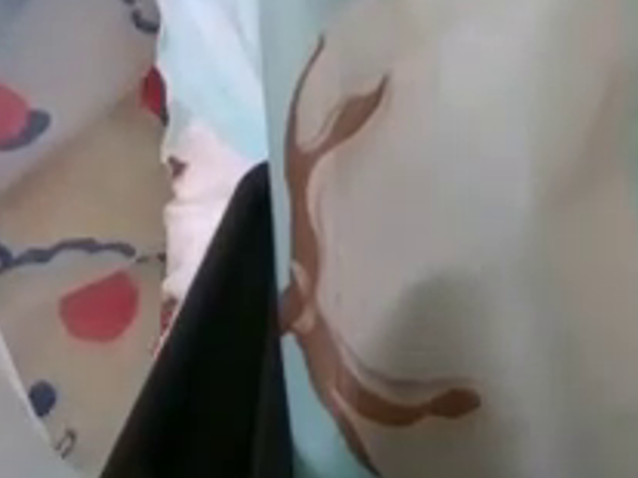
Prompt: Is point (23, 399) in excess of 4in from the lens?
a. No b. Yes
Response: b

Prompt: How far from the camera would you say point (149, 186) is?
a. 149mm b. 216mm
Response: b

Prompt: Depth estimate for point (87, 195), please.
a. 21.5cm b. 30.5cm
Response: a

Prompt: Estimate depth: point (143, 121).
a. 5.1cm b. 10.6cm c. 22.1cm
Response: c

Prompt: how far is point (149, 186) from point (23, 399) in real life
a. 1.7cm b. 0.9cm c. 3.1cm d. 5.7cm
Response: d

